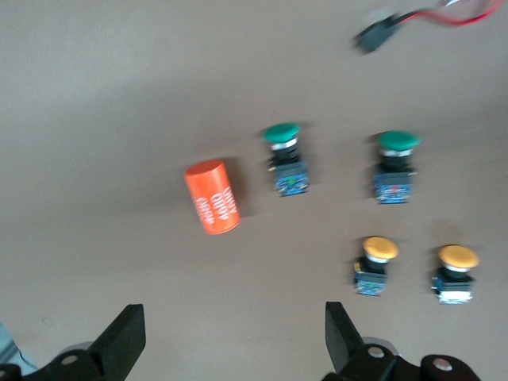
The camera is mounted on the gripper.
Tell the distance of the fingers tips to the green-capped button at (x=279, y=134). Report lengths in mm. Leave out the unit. 211
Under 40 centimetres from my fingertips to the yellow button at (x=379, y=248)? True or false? True.
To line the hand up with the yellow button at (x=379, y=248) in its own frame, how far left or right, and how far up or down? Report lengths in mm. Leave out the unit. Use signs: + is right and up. (166, -26)
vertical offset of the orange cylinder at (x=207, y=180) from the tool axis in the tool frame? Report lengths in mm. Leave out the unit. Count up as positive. 61
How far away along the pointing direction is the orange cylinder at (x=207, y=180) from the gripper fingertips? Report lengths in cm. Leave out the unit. 19.0
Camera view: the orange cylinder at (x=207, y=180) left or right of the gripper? left
